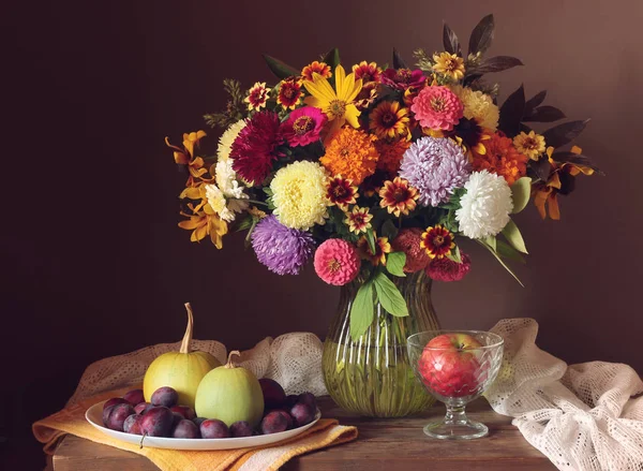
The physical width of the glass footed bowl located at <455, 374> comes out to 13 cm.
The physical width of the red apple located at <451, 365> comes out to 7 cm.
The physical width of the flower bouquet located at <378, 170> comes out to 46 cm.
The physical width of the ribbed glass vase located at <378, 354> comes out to 15 cm.
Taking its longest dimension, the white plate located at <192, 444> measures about 25 cm.
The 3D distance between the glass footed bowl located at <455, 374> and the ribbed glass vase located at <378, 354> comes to 11 cm.
